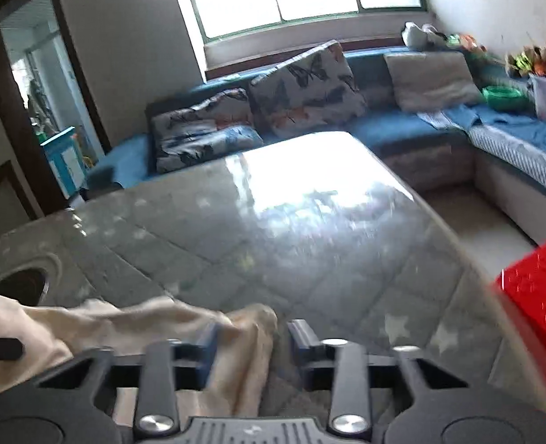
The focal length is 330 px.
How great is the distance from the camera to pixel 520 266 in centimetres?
44.8

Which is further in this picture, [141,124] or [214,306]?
[141,124]

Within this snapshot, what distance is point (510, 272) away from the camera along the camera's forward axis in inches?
17.58

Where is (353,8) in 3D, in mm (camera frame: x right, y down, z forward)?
(710, -1839, 2341)

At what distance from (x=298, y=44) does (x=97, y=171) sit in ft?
6.117

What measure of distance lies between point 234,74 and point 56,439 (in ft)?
7.846

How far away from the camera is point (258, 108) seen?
1.867m

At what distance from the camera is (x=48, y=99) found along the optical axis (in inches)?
128.45

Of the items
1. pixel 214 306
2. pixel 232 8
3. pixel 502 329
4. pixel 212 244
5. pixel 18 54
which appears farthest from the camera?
pixel 18 54

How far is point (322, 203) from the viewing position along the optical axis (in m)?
0.385

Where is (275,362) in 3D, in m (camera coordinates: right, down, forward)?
(0.002, 0.096, 0.212)

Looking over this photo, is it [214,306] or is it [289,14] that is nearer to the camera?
[214,306]

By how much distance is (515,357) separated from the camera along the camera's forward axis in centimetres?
16.1

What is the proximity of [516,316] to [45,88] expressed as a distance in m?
4.650

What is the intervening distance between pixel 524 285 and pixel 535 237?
88.7 cm

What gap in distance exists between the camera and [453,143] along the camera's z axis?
1386mm

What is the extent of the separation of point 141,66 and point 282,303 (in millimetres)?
2106

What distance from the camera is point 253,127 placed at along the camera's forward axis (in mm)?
1865

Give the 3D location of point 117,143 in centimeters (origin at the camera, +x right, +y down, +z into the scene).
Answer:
(-106.9, -56.6, 206.7)

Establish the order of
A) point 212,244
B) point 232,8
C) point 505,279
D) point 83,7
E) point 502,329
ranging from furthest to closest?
point 232,8, point 83,7, point 505,279, point 212,244, point 502,329

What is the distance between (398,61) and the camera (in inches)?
69.89

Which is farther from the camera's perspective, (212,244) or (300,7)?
(300,7)

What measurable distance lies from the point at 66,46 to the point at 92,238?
6.810 ft
